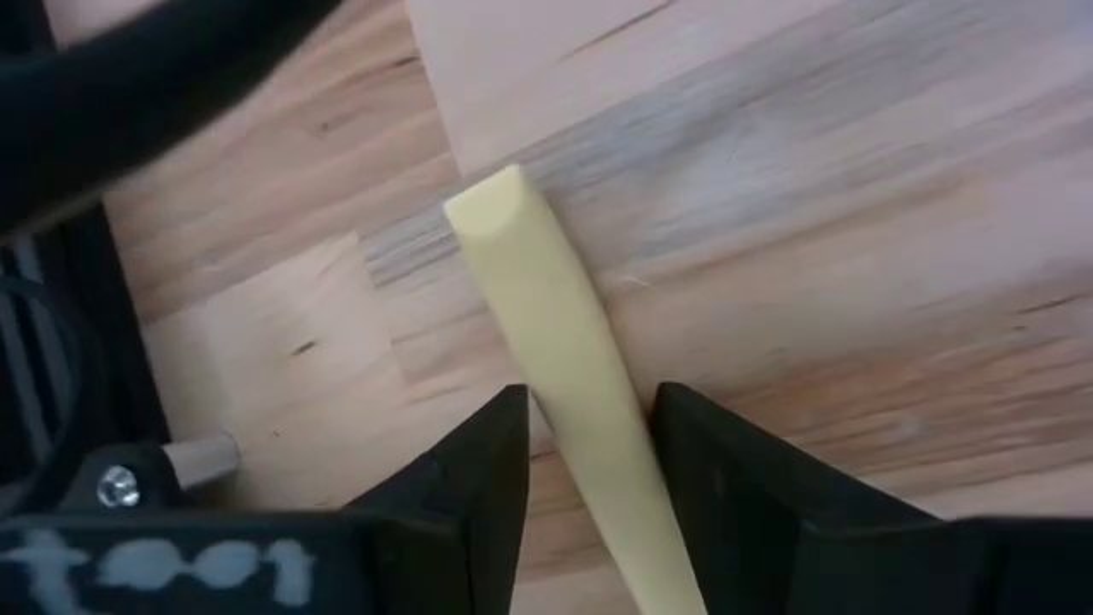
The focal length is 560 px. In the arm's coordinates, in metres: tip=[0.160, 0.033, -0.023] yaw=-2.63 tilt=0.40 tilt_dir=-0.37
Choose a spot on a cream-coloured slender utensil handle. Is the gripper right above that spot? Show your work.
Cream-coloured slender utensil handle: pixel (555, 325)
Spot straight below the gripper: (601, 410)
Gap right in the picture ~ -0.008 m
Gap up in the picture ~ 0.016 m
Picture right, in the arm's axes = (cos(yaw), sin(yaw)) = (cos(-2.63), sin(-2.63)) = (-0.872, -0.490)
Picture up, in the arm's axes = (-sin(yaw), cos(yaw)) = (0.490, -0.872)
Move = gap right * picture right + gap up * picture up = -0.008 * (-0.872, -0.490) + 0.016 * (0.490, -0.872) = (0.015, -0.010) m
New position = tip + move = (0.160, 0.033) + (0.015, -0.010) = (0.175, 0.023) m
Length of the move = sqrt(0.015**2 + (-0.010)**2) = 0.018 m
Lined up (within 0.02 m)? 0.018 < 0.02, so yes
